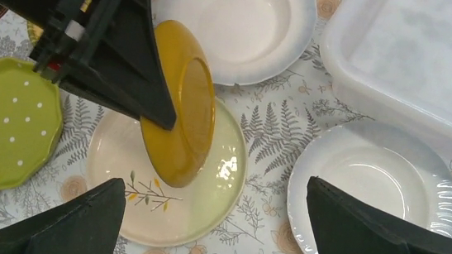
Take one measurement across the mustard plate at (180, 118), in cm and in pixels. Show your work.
True span ≈ 13.4 cm
Opposite edges: (167, 184), (192, 34)
Span in pixels = √((192 - 167)² + (184 - 34)²) = 152 px
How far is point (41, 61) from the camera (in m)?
0.196
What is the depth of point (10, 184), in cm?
42.1
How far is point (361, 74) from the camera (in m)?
0.293
